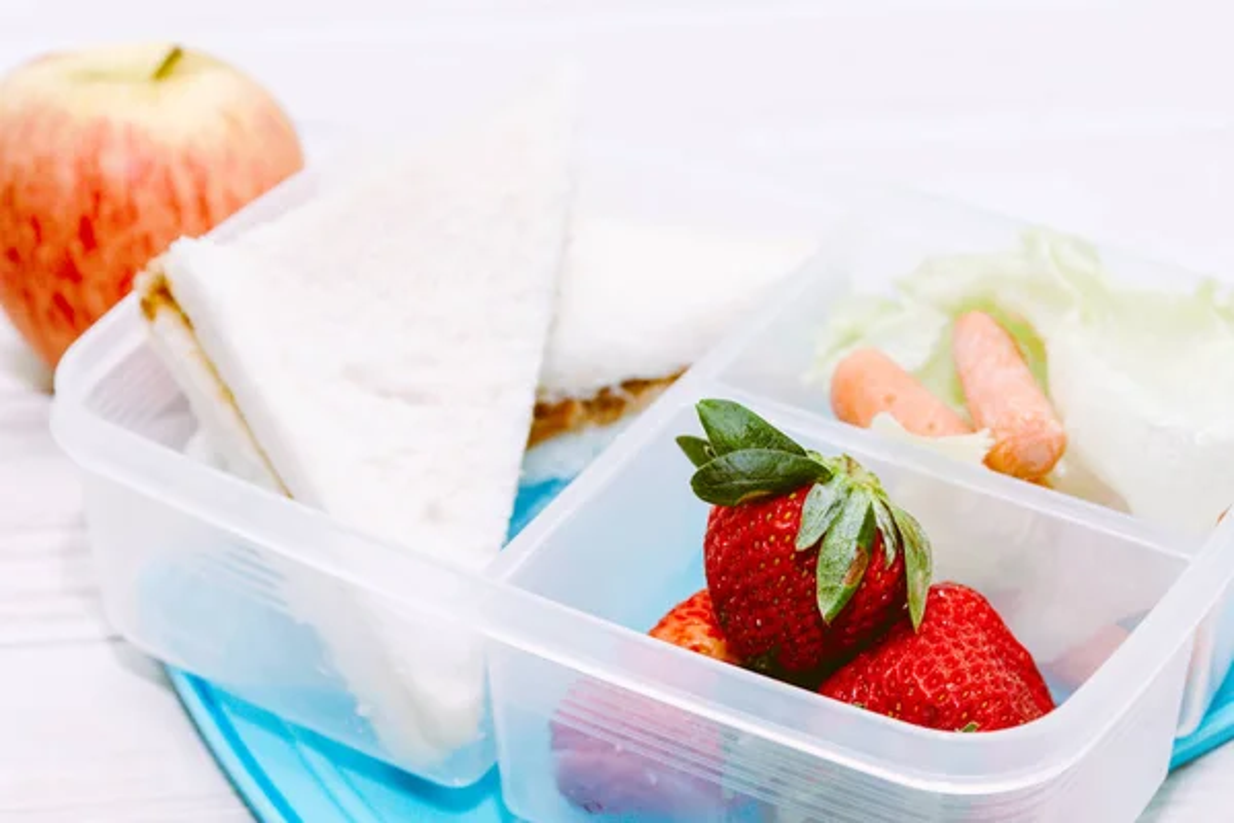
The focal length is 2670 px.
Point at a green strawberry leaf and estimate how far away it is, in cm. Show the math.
Position in the image: (844, 554)
Edges: (825, 622), (864, 490)
Apparent size = √((864 − 825)² + (622 − 490)²) = 138 px
Real size ≈ 2.5 cm
Distance from the camera = focal length × real size / apparent size = 2670 × 2.5 / 138 = 48.4 cm
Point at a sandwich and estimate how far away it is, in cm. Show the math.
Position in the image: (432, 375)
Edges: (284, 597), (568, 110)
Apparent size = √((568 − 284)² + (597 − 110)²) = 564 px
Real size ≈ 12.3 cm
Distance from the camera = focal length × real size / apparent size = 2670 × 12.3 / 564 = 58.2 cm
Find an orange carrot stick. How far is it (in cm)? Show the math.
Position in the image: (1006, 400)
Edges: (965, 315), (1043, 476)
Apparent size = √((1043 − 965)² + (476 − 315)²) = 179 px
Real size ≈ 3.9 cm
Distance from the camera = focal length × real size / apparent size = 2670 × 3.9 / 179 = 58.2 cm
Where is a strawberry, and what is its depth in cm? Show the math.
Position in the image: (799, 546)
Edges: (698, 404), (868, 642)
Apparent size = √((868 − 698)² + (642 − 404)²) = 292 px
Real size ≈ 5.4 cm
Distance from the camera = focal length × real size / apparent size = 2670 × 5.4 / 292 = 49.4 cm
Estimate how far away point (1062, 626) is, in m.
0.554
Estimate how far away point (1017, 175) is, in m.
0.760
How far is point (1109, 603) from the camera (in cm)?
54.4
